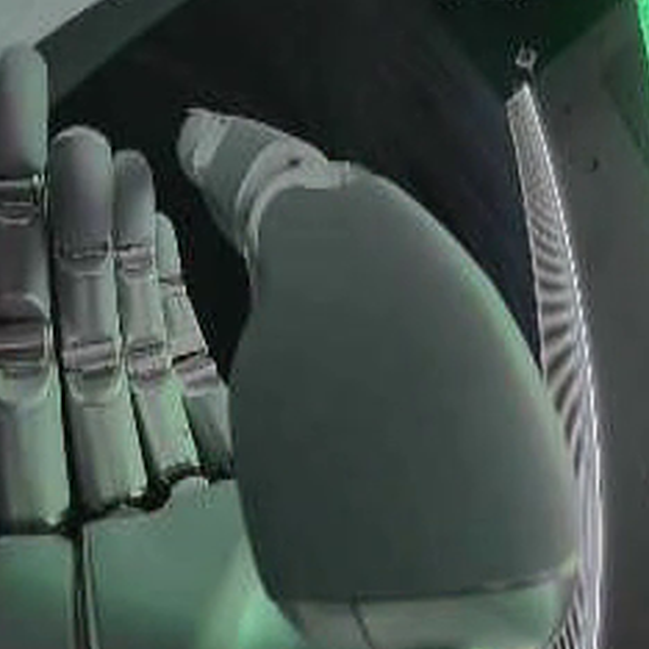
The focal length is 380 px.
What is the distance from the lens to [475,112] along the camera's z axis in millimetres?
2211

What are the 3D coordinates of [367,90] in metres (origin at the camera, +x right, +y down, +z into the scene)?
(0.184, -0.728, 1.347)

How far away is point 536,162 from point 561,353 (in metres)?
1.278

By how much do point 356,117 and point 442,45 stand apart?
1474mm

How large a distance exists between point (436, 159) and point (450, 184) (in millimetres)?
110

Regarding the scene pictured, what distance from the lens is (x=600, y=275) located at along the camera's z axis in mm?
1870

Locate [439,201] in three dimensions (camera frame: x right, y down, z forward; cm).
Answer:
(48.3, -39.7, 148.4)

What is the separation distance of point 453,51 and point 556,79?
101.2 cm

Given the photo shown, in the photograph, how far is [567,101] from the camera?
2371mm

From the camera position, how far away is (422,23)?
2.056m

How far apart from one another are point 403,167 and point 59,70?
128.2 cm

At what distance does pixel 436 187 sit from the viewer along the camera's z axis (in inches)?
58.94

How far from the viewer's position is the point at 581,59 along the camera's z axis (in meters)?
2.354

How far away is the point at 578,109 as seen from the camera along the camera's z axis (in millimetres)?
2274

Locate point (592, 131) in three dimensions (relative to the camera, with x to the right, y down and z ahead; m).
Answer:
(1.928, -0.996, 2.146)

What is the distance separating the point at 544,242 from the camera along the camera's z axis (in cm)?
219.6

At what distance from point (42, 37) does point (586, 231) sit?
2611 millimetres

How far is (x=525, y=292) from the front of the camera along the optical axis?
192.6 cm
